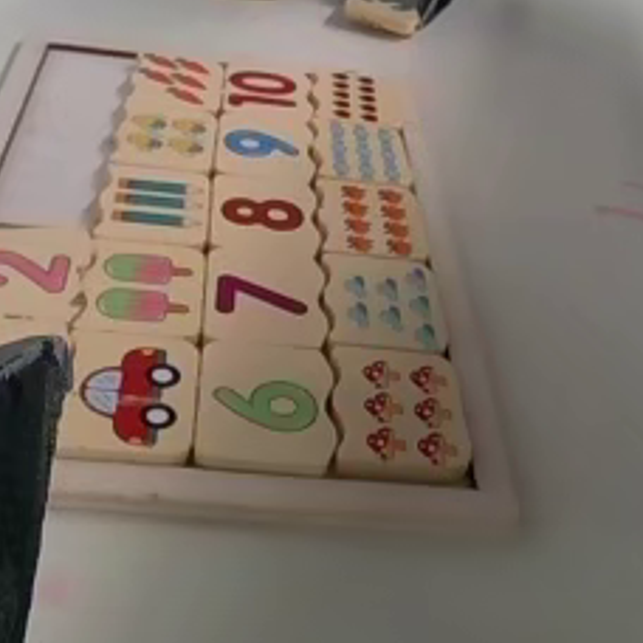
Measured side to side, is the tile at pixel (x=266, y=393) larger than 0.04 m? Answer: nope
